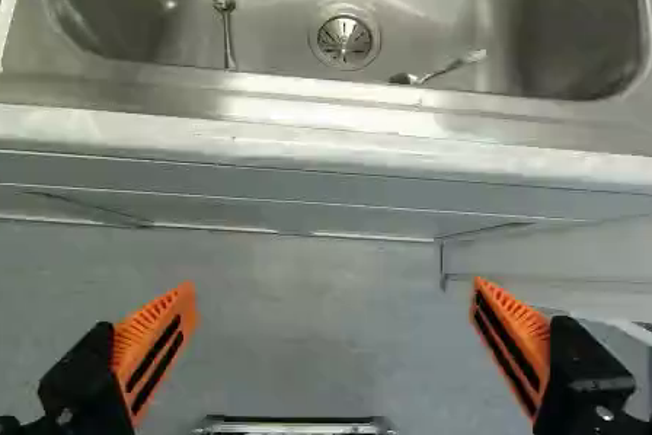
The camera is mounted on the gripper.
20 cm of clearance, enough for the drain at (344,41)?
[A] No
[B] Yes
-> [B] Yes
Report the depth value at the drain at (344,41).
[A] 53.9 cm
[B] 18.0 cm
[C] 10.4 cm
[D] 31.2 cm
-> [A] 53.9 cm
